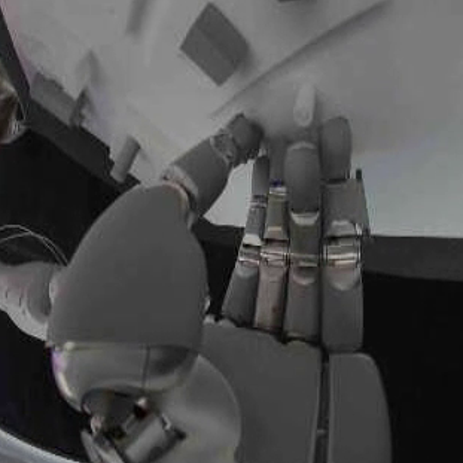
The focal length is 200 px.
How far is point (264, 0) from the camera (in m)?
0.057
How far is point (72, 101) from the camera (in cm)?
17.0
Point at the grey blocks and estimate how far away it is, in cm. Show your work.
Pixel: (215, 43)
Endpoints: (193, 23), (239, 68)
Apparent span = sqrt((239 - 193)^2 + (68 - 23)^2) = 64 px
Actual span ≈ 2.2 cm
Depth = focal length * actual span / apparent span = 200 * 2.2 / 64 = 6.9 cm
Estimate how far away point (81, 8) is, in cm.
8.6
